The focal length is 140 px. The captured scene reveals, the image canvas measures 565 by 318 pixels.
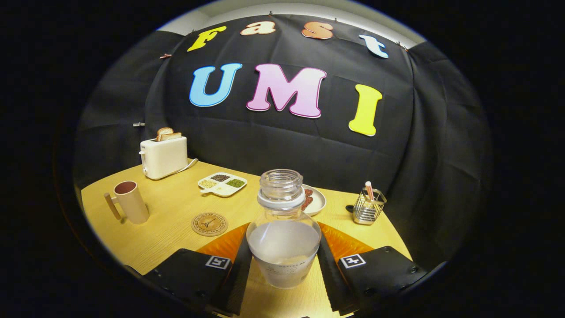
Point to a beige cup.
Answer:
(131, 202)

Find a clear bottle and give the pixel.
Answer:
(284,230)

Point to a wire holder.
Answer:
(368,207)

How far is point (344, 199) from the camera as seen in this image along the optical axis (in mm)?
535

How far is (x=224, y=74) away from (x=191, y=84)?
25.4cm

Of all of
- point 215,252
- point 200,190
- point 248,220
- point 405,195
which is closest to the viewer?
point 215,252

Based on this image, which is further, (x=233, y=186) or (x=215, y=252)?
(x=233, y=186)

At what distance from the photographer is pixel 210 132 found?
0.69m

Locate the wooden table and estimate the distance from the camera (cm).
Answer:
(177, 207), 30.9 cm

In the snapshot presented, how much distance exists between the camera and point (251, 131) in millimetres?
669

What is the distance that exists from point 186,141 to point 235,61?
0.56 metres

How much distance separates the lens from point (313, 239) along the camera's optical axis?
9.9 centimetres

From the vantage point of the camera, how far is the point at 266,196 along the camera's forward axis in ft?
0.31

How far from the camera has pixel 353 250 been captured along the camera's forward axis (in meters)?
0.08

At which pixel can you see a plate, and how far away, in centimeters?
[317,201], 46.7 centimeters

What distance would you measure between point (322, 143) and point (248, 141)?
356 millimetres

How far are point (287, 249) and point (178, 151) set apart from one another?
634 millimetres

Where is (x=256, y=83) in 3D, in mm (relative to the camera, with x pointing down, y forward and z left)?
(-459, 596, 147)

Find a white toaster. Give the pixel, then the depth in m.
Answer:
(163, 156), 0.420 m

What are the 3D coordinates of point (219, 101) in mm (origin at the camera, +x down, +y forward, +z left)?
(-379, 632, 347)

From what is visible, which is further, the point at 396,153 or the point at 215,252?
the point at 396,153

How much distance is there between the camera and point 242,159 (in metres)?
0.71

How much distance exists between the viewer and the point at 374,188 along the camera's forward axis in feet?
2.28
